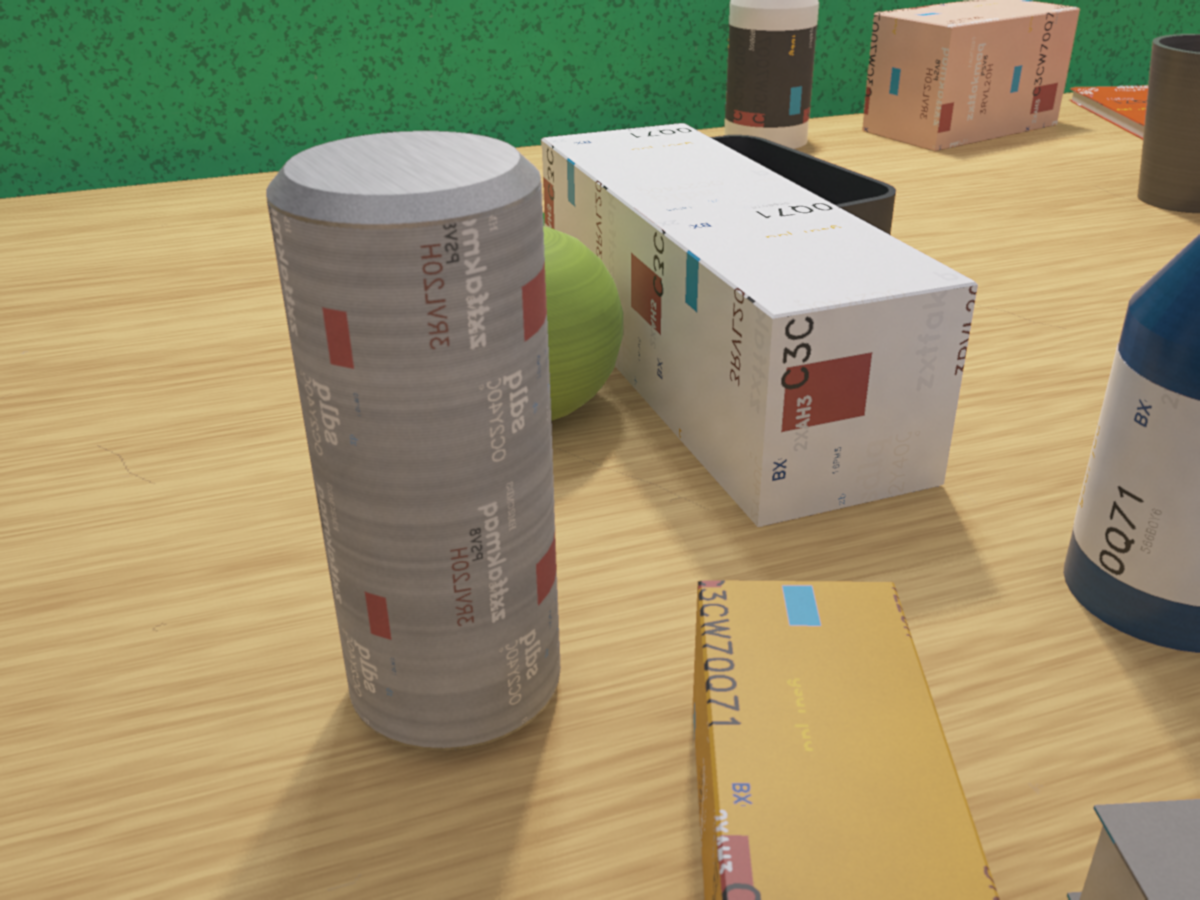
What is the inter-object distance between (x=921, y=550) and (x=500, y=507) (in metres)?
0.15

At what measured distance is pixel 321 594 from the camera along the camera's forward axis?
0.31m

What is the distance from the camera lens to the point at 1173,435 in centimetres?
26.4

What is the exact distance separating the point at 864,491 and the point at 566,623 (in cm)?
11.0

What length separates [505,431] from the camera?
0.22m

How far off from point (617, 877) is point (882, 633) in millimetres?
76

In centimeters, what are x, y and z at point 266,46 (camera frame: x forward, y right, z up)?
(69.4, -21.2, 25.6)

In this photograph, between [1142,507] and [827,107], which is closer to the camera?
[1142,507]

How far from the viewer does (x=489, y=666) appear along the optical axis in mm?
244

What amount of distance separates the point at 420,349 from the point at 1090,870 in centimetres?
16.5

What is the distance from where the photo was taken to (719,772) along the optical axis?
0.20 meters

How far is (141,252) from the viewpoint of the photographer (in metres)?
0.56

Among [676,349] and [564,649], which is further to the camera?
[676,349]

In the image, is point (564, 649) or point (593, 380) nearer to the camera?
point (564, 649)

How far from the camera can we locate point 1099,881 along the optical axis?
0.21 meters

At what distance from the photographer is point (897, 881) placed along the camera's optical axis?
17.9cm

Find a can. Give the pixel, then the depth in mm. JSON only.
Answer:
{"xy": [427, 424], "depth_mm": 211}

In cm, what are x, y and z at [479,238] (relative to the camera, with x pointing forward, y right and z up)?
(19.7, -2.2, 3.8)
